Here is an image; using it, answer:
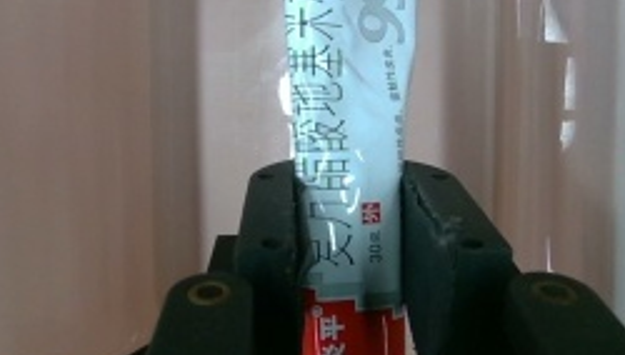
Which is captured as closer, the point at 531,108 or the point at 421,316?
the point at 421,316

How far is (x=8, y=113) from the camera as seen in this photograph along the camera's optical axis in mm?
166

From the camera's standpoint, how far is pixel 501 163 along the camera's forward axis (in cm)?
20.7

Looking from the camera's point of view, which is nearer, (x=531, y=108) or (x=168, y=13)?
(x=531, y=108)

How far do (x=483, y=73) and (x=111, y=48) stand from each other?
0.147m

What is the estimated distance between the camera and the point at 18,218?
0.169m

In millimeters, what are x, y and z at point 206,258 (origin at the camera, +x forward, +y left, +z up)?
(238, 47, -36)

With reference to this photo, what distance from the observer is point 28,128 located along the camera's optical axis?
17.4 cm

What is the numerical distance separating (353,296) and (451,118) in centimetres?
14.0

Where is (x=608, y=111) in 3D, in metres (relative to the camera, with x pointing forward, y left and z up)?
(0.084, -0.046, 0.010)

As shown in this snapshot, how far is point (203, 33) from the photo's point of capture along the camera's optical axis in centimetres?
23.2

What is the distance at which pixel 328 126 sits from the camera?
84 millimetres

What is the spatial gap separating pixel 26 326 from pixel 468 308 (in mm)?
152

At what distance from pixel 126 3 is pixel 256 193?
17.4cm

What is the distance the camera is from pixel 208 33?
23.1 centimetres

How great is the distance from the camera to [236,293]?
66 mm

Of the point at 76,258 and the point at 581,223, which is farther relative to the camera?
the point at 76,258

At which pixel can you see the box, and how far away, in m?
[26, 118], 0.172 m
